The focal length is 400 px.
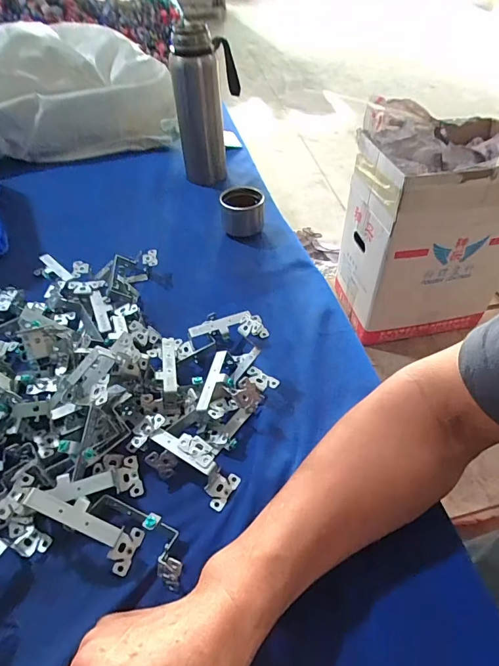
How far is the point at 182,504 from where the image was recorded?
1.099ft

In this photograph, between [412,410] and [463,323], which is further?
[463,323]

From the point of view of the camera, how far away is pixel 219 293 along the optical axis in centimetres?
50.8

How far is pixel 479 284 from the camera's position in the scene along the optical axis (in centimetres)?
114.3

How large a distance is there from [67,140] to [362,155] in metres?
0.699

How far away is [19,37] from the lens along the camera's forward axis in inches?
27.70

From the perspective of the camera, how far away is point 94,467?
0.331 m

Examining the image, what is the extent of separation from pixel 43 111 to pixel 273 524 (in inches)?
31.66

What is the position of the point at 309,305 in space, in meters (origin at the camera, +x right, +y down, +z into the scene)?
(0.073, -0.034, 0.489)

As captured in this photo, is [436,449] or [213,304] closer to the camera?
[436,449]

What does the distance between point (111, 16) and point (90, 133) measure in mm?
1038

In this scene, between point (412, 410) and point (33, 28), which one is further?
point (33, 28)

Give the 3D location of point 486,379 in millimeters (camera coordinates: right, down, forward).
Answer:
(159, 31, 268)

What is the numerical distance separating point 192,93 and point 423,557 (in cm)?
65.4

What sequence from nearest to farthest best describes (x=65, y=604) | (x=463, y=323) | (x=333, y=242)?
(x=65, y=604)
(x=463, y=323)
(x=333, y=242)

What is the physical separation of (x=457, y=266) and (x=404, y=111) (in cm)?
42.5

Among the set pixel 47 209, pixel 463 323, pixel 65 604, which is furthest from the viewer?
pixel 463 323

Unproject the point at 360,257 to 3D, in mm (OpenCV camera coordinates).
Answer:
(316, -213, 1137)

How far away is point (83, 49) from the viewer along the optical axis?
750 mm

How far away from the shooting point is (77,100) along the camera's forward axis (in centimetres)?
73.4

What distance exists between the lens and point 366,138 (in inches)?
39.53

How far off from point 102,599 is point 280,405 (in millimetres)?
211

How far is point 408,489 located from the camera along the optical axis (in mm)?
289
